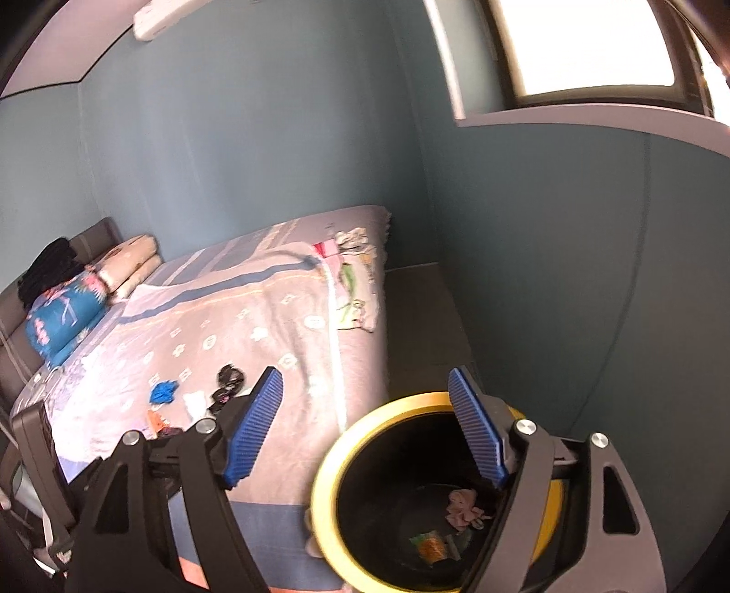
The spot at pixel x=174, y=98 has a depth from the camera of 120.2 centimeters.
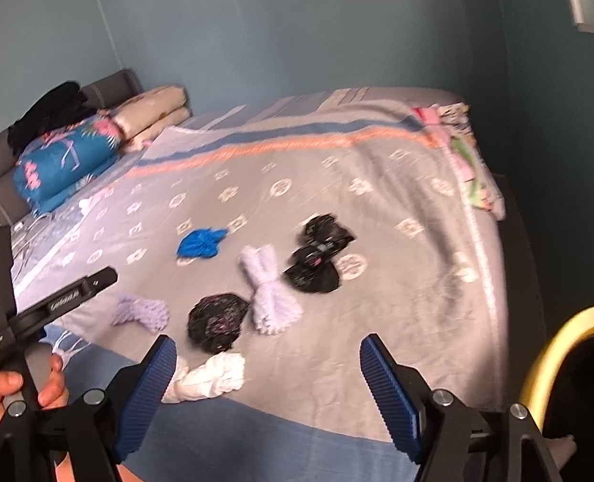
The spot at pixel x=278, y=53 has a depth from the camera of 147.7 centimeters.
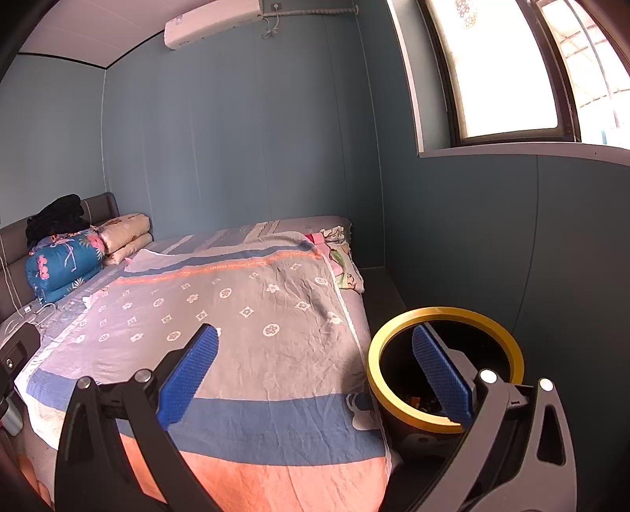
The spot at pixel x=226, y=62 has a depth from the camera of 141.0 centimeters.
